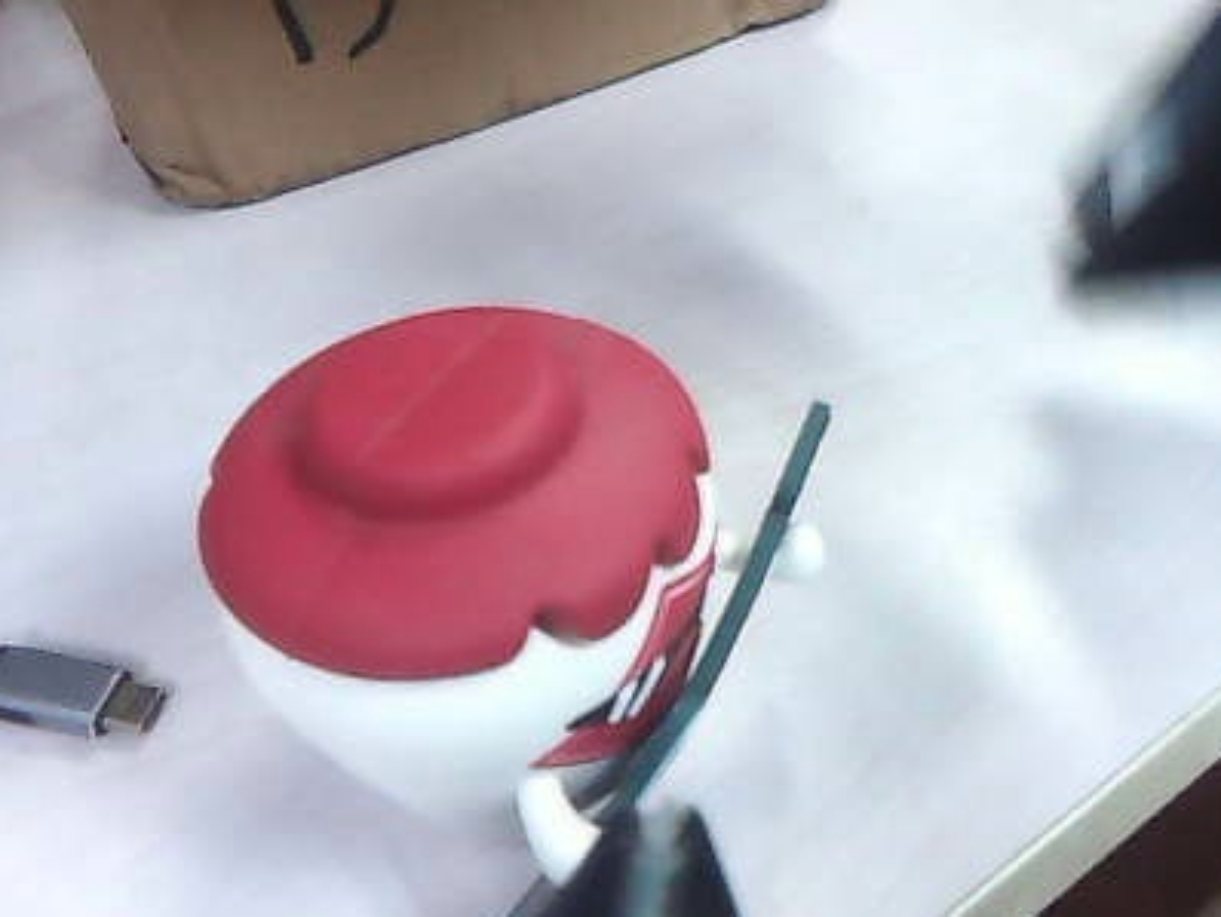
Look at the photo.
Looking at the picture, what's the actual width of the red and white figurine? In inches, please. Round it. about 3 inches
